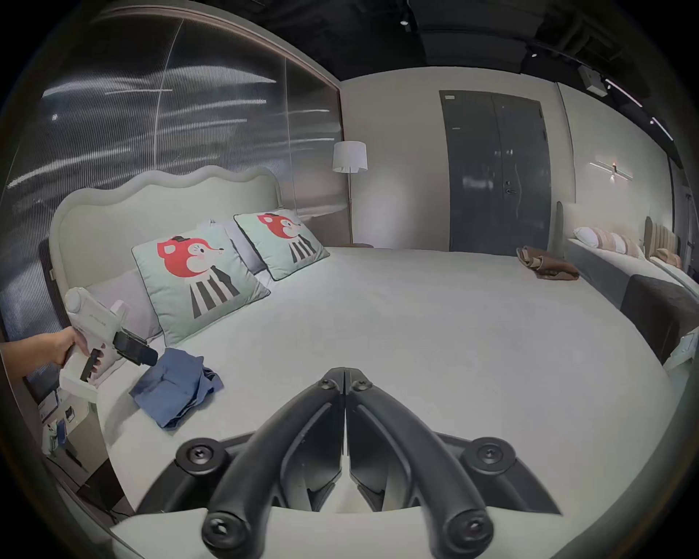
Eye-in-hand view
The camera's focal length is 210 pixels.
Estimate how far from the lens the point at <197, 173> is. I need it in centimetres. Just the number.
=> 86.1
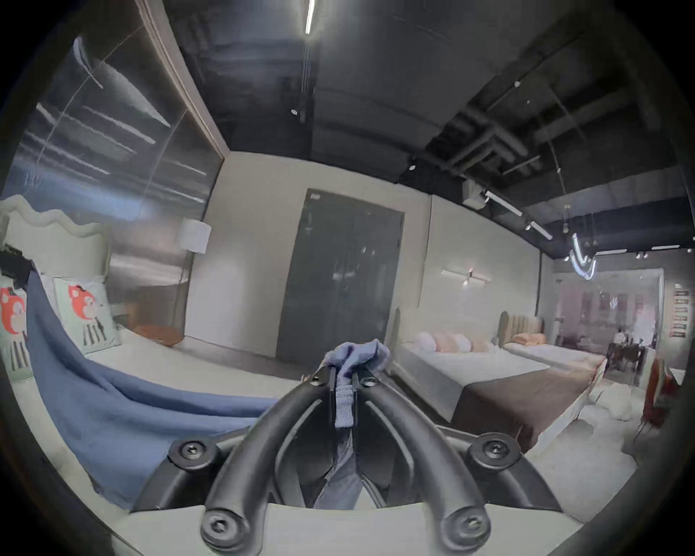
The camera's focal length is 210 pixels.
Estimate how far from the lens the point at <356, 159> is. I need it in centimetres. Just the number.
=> 250.3
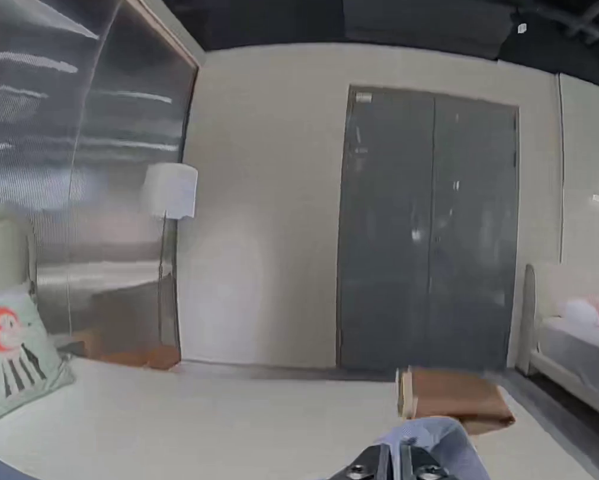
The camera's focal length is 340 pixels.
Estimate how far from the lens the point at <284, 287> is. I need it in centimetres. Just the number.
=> 265.6
